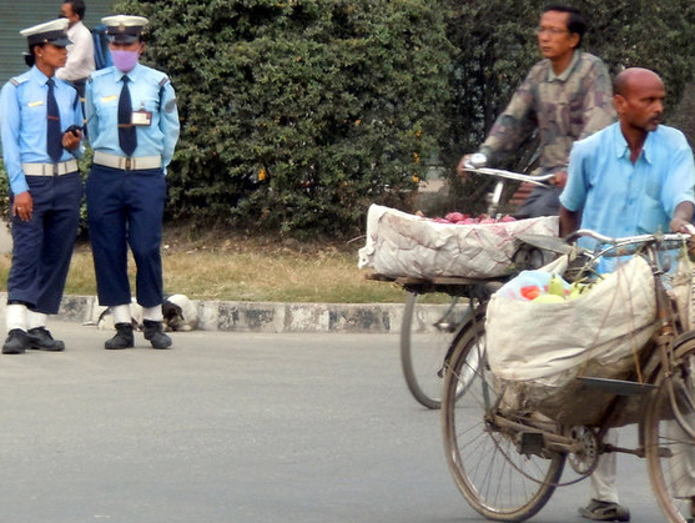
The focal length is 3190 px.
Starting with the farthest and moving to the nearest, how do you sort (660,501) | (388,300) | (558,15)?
(388,300), (558,15), (660,501)

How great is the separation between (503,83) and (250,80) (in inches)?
109

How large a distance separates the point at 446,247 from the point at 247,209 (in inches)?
525

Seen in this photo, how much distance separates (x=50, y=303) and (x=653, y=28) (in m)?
8.39

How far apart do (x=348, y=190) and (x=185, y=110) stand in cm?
141

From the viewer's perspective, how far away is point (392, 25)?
24.6m

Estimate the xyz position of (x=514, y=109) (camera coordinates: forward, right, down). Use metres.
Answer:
(14.59, 0.77, -0.70)

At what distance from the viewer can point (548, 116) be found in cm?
1447

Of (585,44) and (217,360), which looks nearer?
(217,360)

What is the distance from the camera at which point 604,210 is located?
11.0 meters

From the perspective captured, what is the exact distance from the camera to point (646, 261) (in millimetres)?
10160

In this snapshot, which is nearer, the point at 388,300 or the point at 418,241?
the point at 418,241

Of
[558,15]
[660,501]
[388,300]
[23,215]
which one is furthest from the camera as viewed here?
[388,300]

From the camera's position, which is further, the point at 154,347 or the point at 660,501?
the point at 154,347

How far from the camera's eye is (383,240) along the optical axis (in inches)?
470

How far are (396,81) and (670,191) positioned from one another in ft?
45.5

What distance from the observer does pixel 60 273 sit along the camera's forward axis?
18.9 meters

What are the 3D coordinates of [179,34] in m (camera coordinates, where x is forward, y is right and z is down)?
(24.18, -1.28, -1.72)

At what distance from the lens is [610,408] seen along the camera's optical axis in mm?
10261

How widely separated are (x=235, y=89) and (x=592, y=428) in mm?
14214

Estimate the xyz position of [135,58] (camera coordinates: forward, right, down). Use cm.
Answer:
(1873, -125, -119)

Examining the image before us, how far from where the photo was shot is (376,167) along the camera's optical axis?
25.0 meters

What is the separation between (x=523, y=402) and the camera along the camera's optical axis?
10317mm
